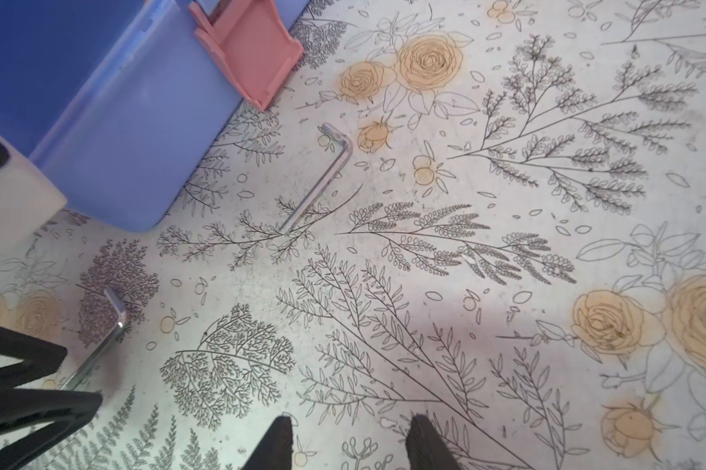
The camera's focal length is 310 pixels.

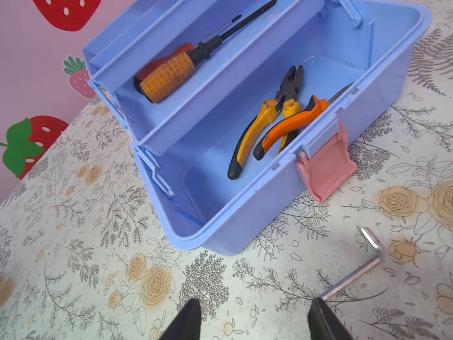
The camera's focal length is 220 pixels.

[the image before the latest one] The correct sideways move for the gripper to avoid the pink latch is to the right.
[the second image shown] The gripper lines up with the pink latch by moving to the right.
